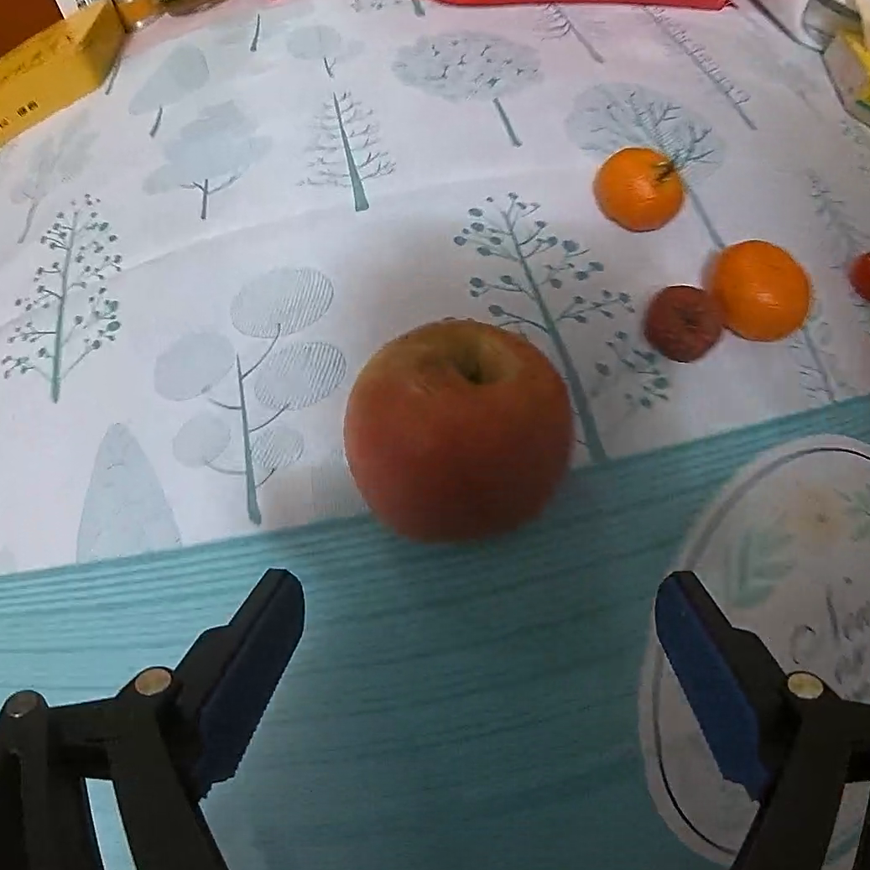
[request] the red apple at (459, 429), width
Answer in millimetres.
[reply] My estimate is 65 millimetres.
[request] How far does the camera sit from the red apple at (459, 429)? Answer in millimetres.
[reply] Maybe 129 millimetres.
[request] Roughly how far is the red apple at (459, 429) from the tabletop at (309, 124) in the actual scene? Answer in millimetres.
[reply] About 208 millimetres.
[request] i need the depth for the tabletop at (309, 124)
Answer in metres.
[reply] 0.226 metres or so.
